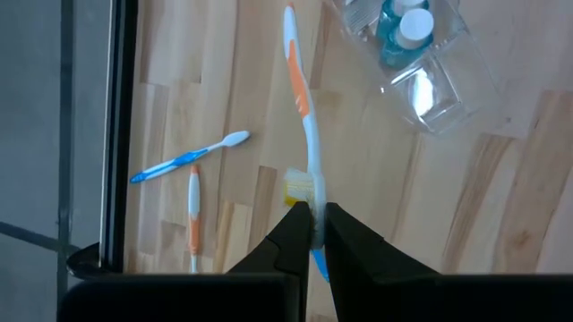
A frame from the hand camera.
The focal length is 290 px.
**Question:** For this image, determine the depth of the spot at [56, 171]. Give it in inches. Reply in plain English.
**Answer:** From the viewpoint of this photo, the spot at [56, 171] is 60.7 in away.

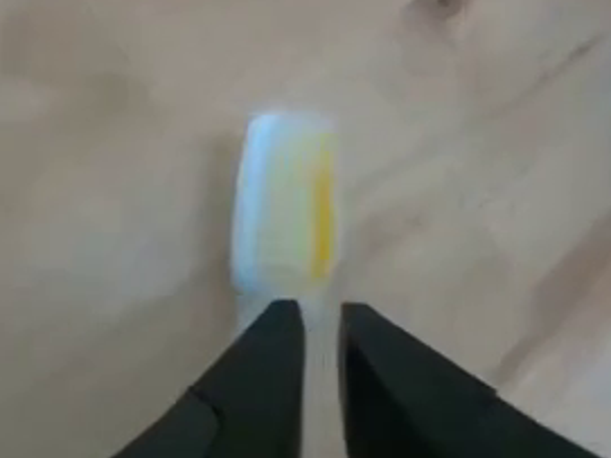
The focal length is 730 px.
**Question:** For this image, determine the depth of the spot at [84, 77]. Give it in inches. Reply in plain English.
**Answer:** From the viewpoint of this photo, the spot at [84, 77] is 4.5 in away.

